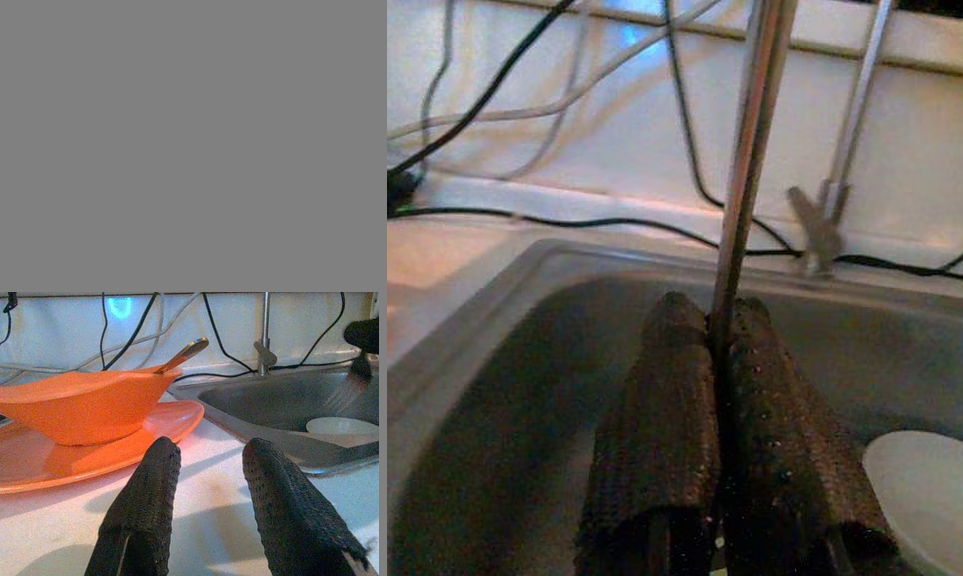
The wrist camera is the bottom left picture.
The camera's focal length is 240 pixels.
- Determine whether the spot at (234, 388) or the spoon at (182, 353) is closer to the camera.
- the spoon at (182, 353)
- I want to know how far the spot at (120, 465) is from the camera.
- 16.2 cm
- Find the distance between the spot at (117, 453) and the camera.
- 20.1 cm
- Which is farther out, the spot at (89, 450) or the spot at (31, 548)?
- the spot at (89, 450)
- Need depth of the spot at (29, 531) from the camera.
- 12.4 cm
- Report the depth value at the spot at (234, 486).
- 15.0 cm
- How far is the spot at (234, 388) from the spoon at (182, 353)?
- 37.3 cm
